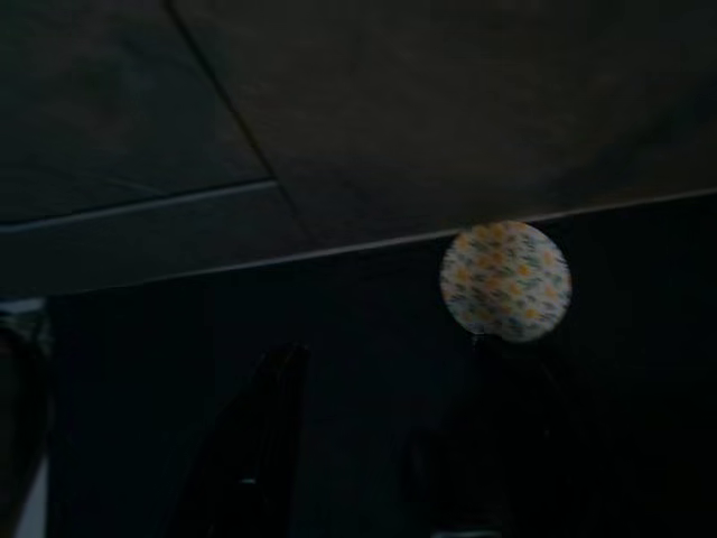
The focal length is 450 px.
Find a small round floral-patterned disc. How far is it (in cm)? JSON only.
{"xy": [506, 288], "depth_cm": 68.9}
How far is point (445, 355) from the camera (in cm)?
68.1
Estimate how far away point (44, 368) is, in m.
0.74
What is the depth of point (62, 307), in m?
0.75
